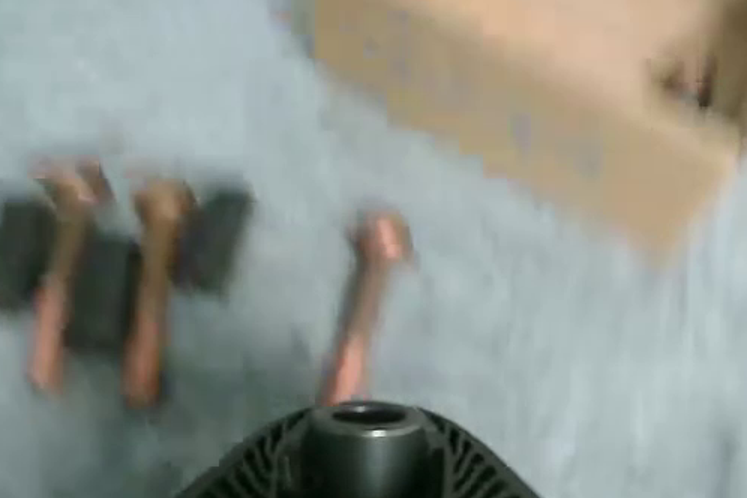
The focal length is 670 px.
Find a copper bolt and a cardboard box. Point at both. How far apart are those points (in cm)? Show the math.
Copper bolt: pixel (165, 201), depth ≈ 21.1 cm
Cardboard box: pixel (438, 27), depth ≈ 21.3 cm
Difference in the image plane ≈ 10.1 cm
Depth difference = 21.3 - 21.1 = 0.2 cm
Total distance = √(difference in the image plane² + depth difference²) = √(10.1² + 0.2²) = 10.1 cm
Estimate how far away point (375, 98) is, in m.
0.25
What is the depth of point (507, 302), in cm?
22.0
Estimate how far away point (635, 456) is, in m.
0.20
